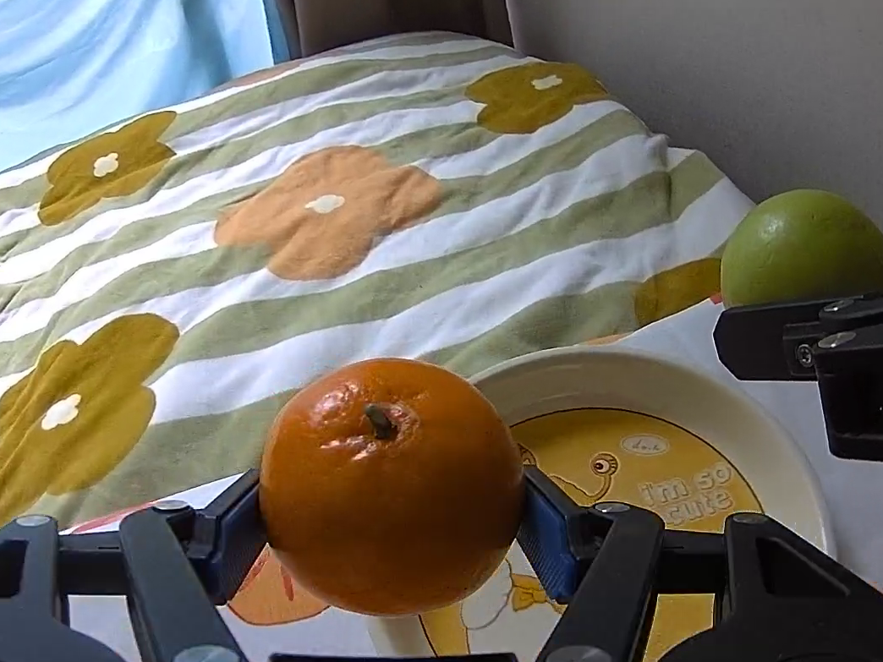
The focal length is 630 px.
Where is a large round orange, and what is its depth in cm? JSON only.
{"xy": [392, 493], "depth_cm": 11.4}
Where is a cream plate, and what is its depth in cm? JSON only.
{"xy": [626, 424], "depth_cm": 29.3}
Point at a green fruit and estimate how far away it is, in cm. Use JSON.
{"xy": [805, 245], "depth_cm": 12.9}
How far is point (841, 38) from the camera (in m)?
0.580
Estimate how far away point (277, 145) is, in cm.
91.9
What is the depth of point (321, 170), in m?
0.854
